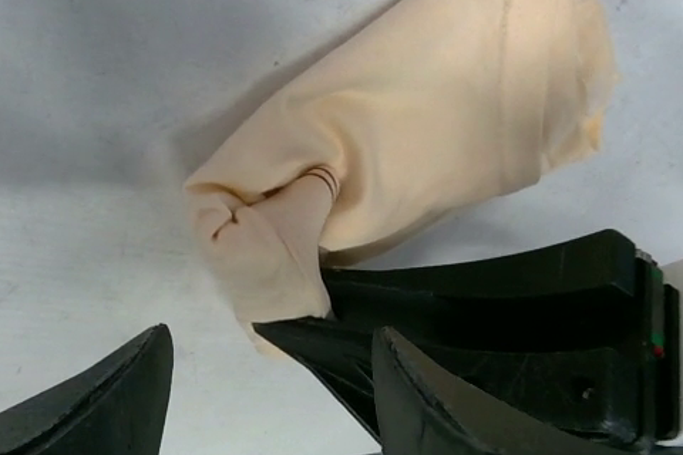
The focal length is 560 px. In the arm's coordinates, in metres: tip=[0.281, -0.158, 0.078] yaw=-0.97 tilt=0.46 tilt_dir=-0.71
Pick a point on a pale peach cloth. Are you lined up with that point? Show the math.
Pale peach cloth: at (471, 91)
Going straight down, the gripper lands at: (223, 246)
Offset right in the image ≈ 0.106 m
Offset up in the image ≈ 0.021 m
Image right, in the arm's axes = (cos(yaw), sin(yaw)) = (cos(-0.97), sin(-0.97)) = (0.565, -0.825)
Image up, in the arm's axes = (-sin(yaw), cos(yaw)) = (0.825, 0.565)
Move = offset right * image right + offset up * image up = 0.106 * (0.565, -0.825) + 0.021 * (0.825, 0.565) = (0.077, -0.076) m
New position = tip + move = (0.281, -0.158) + (0.077, -0.076) = (0.358, -0.234) m
Length of the move = sqrt(0.077^2 + (-0.076)^2) = 0.108 m
Lined up (within 0.02 m)? 0.108 >= 0.02, so no
